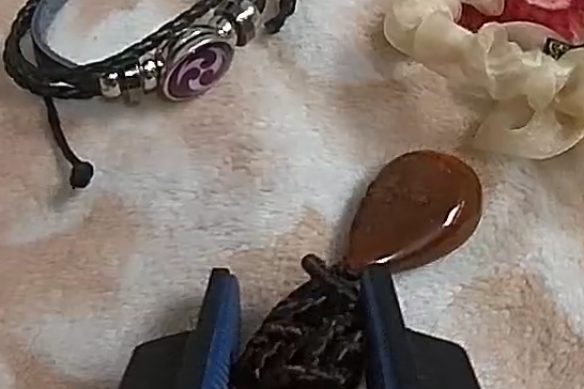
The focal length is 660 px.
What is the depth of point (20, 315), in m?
0.120
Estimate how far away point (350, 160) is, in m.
0.153
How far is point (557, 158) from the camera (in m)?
0.153
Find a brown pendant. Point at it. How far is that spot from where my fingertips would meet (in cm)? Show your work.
Where the fingertips would meet: at (295, 298), depth: about 13.1 cm
Brown pendant: at (418, 209), depth: about 13.6 cm
Forward = object depth - fingertip depth = 13.6 - 13.1 = 0.5 cm
Right of the fingertips: about 2.6 cm
Down from the fingertips: about -1.7 cm
Distance = sqrt(forward^2 + right^2 + down^2) = sqrt(0.5^2 + 2.6^2 + (-1.7)^2) = 3.1 cm
